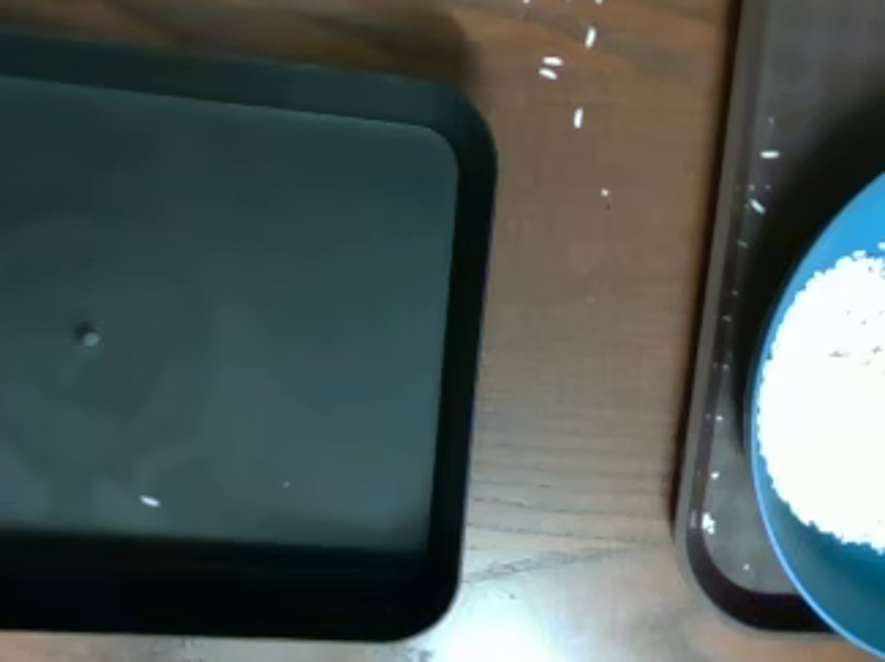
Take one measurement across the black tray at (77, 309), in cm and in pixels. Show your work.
Actual size ≈ 18.7 cm
Edge pixels: (66, 627), (82, 45)
Size in the image = √((82 − 66)² + (627 − 45)²) = 582 px
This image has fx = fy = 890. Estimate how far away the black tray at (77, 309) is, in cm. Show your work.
Depth = focal length × actual size ÷ size in the image = 890 × 18.7 ÷ 582 = 28.6 cm
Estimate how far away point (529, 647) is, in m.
0.352
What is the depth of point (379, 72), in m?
0.302
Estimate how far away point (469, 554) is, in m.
0.341
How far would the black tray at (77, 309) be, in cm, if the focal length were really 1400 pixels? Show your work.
Depth = focal length × actual size ÷ size in the image = 1400 × 18.7 ÷ 582 = 45.0 cm
